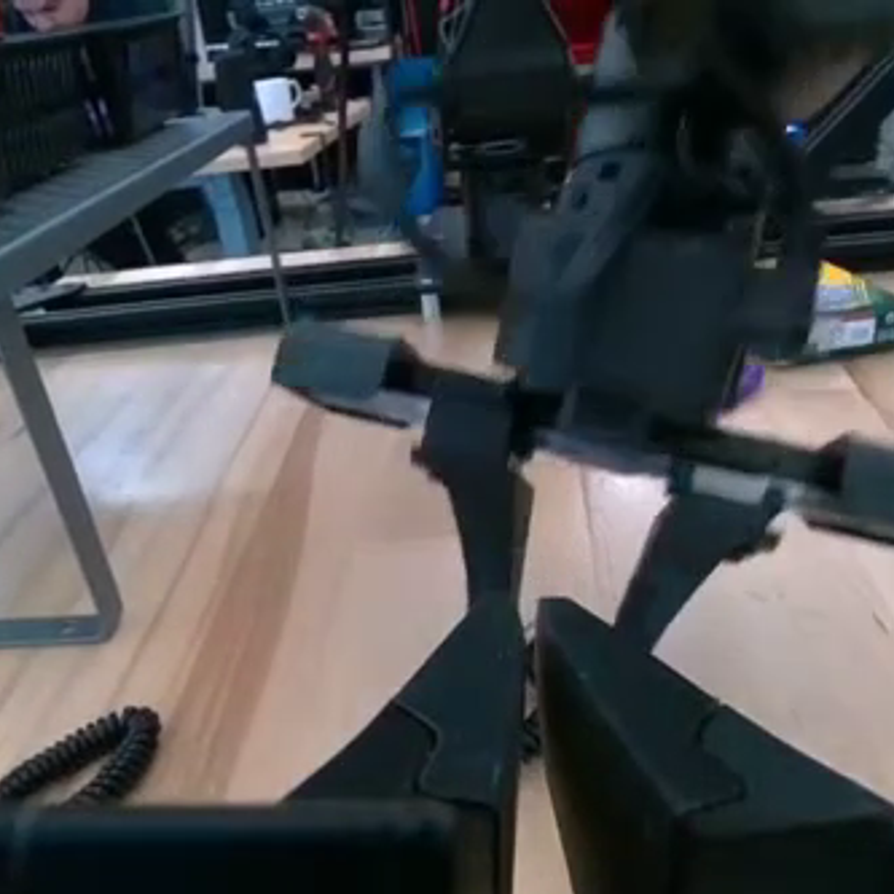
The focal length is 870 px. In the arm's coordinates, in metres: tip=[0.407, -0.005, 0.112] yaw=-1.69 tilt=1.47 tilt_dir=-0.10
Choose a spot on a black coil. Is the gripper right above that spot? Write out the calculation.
Black coil: at (116, 736)
Where the gripper would land: below the image
Gap right in the image ≈ -0.126 m
Gap up in the image ≈ 0.112 m
Image right, in the arm's axes = (cos(yaw), sin(yaw)) = (cos(-1.69), sin(-1.69)) = (-0.119, -0.993)
Image up, in the arm's axes = (-sin(yaw), cos(yaw)) = (0.993, -0.119)
Move = gap right × image right + gap up × image up = -0.126 × (-0.119, -0.993) + 0.112 × (0.993, -0.119) = (0.126, 0.112) m
Goal = tip + move = (0.407, -0.005) + (0.126, 0.112) = (0.533, 0.107) m
Length of the move = √(0.126² + 0.112²) = 0.169 m
Lined up (within 0.02 m)? 0.169 ≥ 0.02, so no
